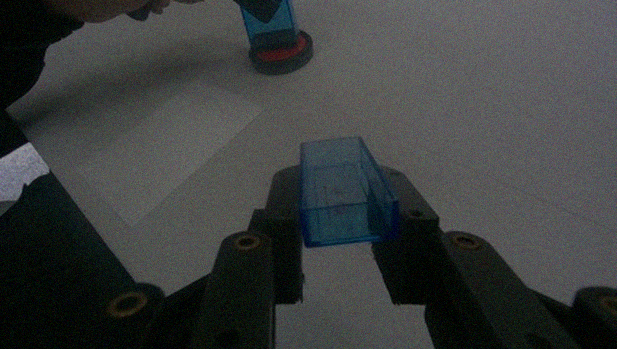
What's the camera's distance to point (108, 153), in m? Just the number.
0.294
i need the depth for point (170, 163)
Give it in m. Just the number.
0.272
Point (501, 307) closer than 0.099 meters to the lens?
Yes.
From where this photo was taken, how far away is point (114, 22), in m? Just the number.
0.471
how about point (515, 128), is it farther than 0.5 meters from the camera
No.
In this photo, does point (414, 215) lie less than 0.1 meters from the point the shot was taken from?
Yes.
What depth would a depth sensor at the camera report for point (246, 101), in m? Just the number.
0.306
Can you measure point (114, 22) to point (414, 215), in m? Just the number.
0.560
